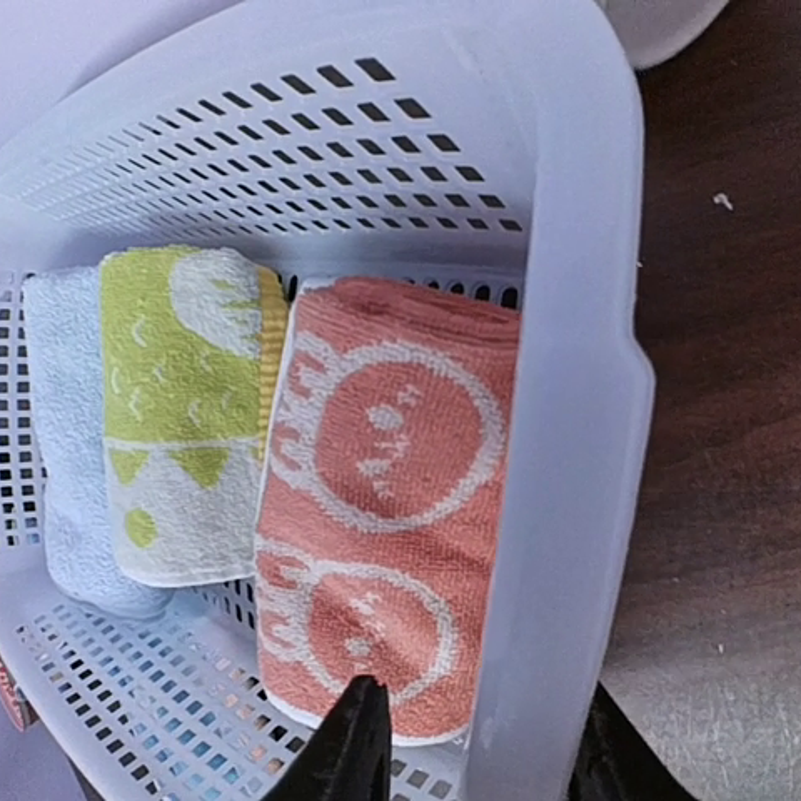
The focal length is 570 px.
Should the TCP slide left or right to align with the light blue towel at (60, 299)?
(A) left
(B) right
(A) left
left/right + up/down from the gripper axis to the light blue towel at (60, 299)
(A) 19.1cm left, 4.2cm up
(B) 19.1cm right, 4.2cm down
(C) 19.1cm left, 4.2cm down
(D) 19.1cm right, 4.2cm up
(A) 19.1cm left, 4.2cm up
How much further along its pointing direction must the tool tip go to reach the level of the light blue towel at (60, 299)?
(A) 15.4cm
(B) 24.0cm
(A) 15.4cm
